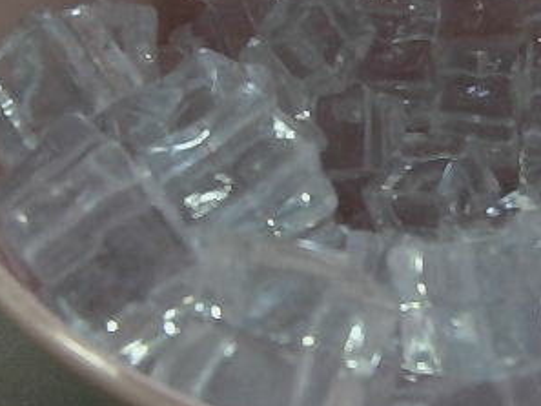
Q1. Ranking the point at (336,57) and the point at (132,152) by distance from the camera, which comes out farther? Reply in plain English.
A1. Between the point at (336,57) and the point at (132,152), the greater distance from the camera belongs to the point at (336,57).

Q2. Determine whether the point at (430,130) is located at a distance greater than 50 centimeters from the camera. Answer yes or no.
A2. No

Q3. How far away from the viewer does the point at (285,312) sit? Measure in cm. Reply in plain English.
A3. From the look of it, the point at (285,312) is 14.4 centimeters from the camera.

